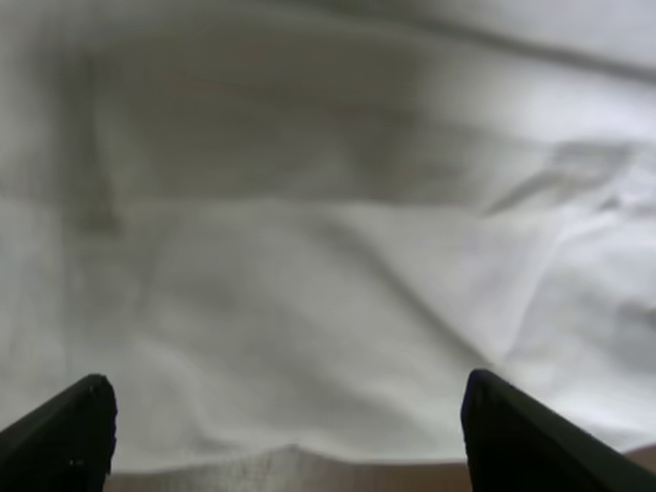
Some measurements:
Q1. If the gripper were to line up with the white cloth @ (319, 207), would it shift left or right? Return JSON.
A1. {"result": "right"}

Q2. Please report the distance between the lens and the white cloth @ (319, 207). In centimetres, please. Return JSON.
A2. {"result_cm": 14}

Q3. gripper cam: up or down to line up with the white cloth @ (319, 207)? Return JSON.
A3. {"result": "up"}

